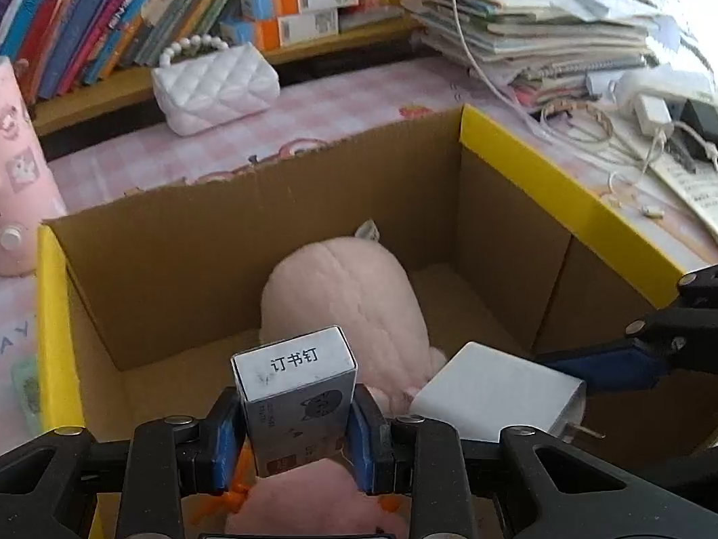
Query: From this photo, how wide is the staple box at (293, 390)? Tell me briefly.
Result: About 2.8 centimetres across.
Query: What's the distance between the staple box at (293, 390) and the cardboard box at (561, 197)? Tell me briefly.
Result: Just about 17.5 centimetres.
